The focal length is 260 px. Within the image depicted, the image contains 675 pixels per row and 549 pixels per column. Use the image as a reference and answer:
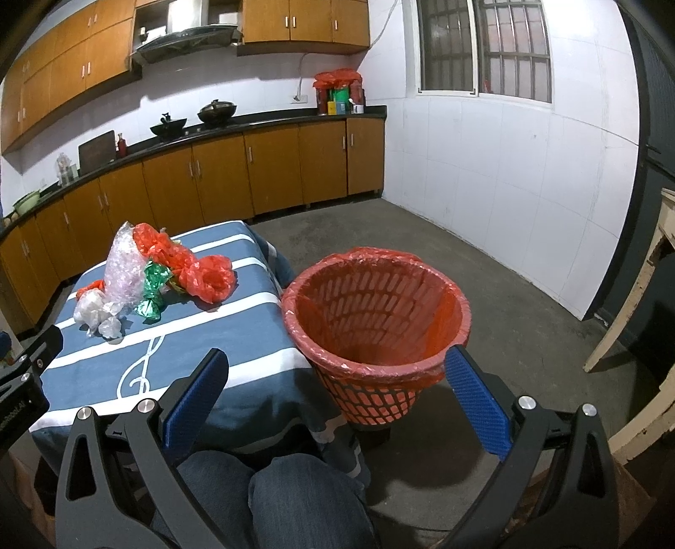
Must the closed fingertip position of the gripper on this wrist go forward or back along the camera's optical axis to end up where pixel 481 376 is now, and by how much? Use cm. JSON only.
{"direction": "back", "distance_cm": 4.9}

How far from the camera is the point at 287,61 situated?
1753mm

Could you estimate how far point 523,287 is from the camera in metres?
1.16

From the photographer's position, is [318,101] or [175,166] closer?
[175,166]

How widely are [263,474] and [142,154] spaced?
6.289 feet

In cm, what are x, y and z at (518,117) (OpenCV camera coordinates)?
(94.7, -82.1, 92.3)

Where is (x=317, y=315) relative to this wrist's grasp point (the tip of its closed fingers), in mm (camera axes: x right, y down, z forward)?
(-37, 35, 334)

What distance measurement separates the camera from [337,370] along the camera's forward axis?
0.29 m

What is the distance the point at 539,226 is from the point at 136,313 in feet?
5.28

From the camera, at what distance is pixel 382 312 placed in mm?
541

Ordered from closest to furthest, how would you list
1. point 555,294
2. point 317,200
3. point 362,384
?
point 362,384, point 555,294, point 317,200

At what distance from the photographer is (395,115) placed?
5.854ft

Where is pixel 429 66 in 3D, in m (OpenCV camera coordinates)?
(0.720, -1.625, 1.449)

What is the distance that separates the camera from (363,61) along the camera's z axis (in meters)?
1.81

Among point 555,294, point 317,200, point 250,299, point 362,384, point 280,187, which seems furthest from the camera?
point 317,200

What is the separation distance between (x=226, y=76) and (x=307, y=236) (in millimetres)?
1650

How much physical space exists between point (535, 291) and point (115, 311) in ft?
5.48

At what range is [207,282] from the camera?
390mm

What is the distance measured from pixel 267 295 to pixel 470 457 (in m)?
0.71

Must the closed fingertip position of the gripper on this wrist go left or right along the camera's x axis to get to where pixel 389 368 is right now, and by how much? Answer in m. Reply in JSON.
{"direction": "right", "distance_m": 0.059}

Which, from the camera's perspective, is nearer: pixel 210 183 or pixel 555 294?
pixel 555 294

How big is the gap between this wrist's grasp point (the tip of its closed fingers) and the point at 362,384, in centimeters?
19.3

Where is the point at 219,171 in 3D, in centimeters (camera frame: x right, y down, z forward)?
(-82.9, -72.5, 159.3)

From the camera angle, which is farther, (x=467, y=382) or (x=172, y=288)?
(x=172, y=288)

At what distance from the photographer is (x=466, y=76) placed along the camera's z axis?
1245 millimetres

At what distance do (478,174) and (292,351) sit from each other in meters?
1.52

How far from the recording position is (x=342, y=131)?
1825 mm
